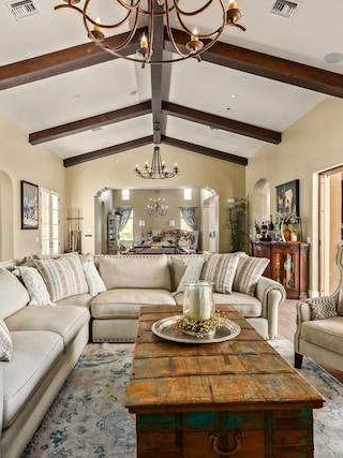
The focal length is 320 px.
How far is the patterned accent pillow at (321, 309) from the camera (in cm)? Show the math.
Edges: (306, 301), (336, 301)
True span ~ 25.4 cm
Apparent span = 336 - 306 = 30 px
Depth = focal length * true span / apparent span = 320 * 25.4 / 30 = 270.9 cm
